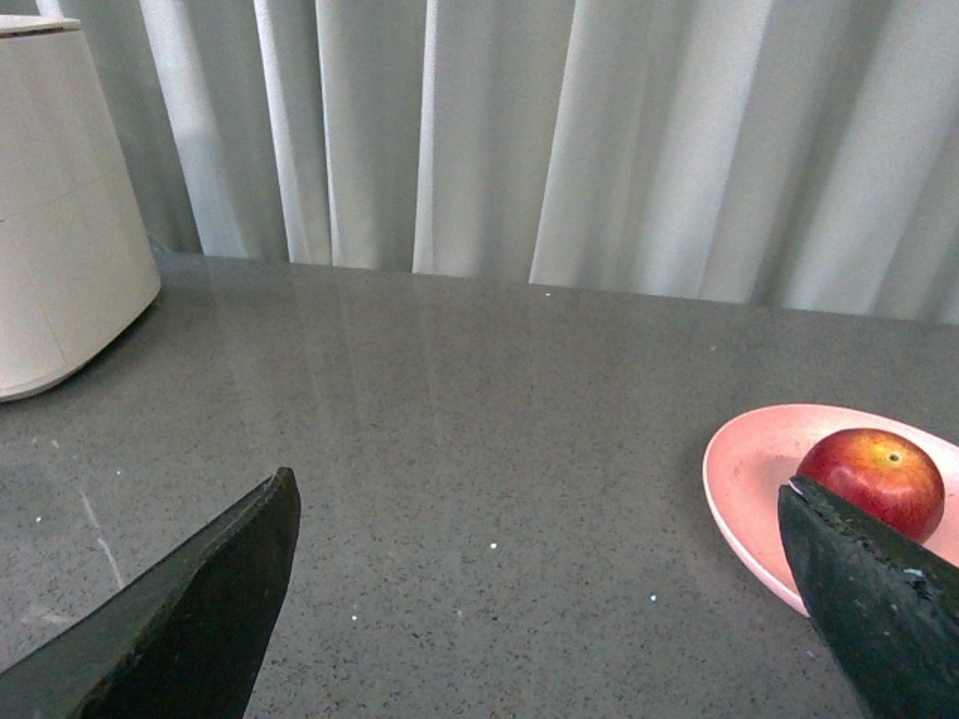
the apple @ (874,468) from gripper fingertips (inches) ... 13.8
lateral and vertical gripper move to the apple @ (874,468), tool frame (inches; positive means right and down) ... (9.2, 6.5)
